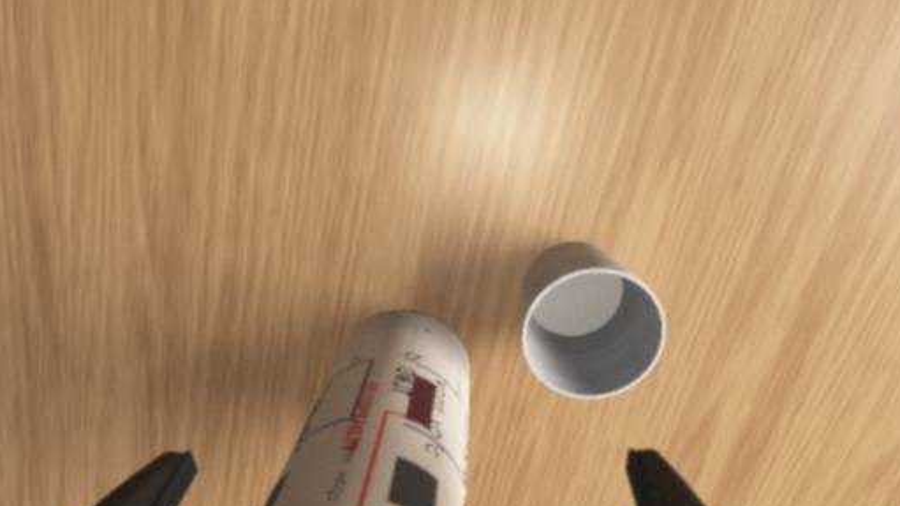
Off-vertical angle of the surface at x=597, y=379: 3 degrees
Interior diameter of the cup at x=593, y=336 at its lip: 45 mm
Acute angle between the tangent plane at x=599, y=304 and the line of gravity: 90 degrees
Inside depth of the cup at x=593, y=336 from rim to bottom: 41 mm
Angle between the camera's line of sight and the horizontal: 73 degrees
